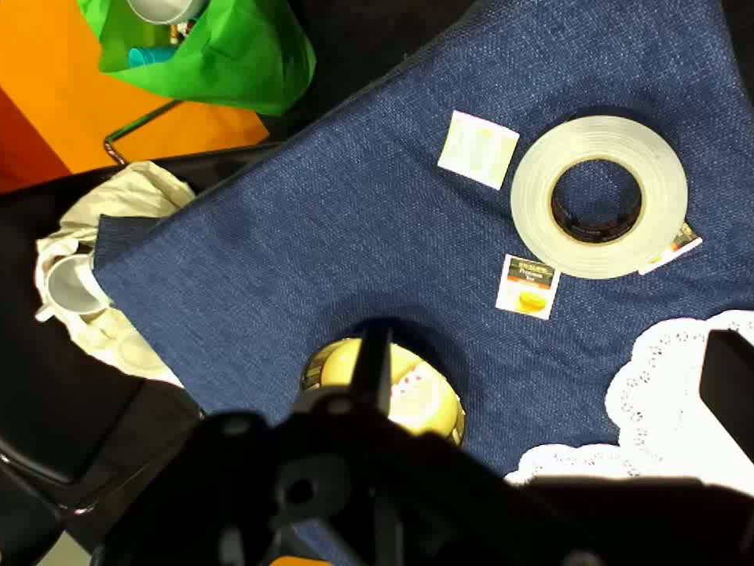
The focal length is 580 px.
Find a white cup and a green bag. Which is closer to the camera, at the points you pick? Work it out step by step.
White cup: at (78, 286), depth ≈ 85.9 cm
Green bag: at (259, 71), depth ≈ 116.3 cm
Compare the depths: 85.9 < 116.3
Closer to the camera: white cup
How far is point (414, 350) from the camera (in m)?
0.670
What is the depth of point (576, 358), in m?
0.623
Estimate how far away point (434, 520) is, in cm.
8.3
